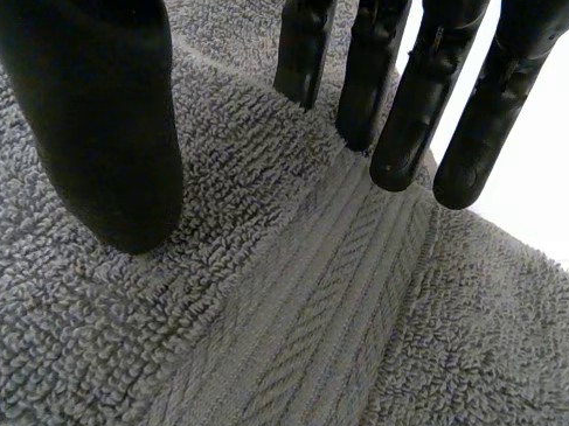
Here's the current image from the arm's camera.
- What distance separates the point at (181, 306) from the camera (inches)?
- I'd estimate 4.1 inches.
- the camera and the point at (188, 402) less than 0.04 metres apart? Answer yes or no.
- No.
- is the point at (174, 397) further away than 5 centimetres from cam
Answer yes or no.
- Yes.
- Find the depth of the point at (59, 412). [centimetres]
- I'd say 8.6 centimetres.
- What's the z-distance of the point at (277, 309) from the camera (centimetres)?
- Depth: 10.8 centimetres.
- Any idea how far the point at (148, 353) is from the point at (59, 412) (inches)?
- I get 0.7 inches.
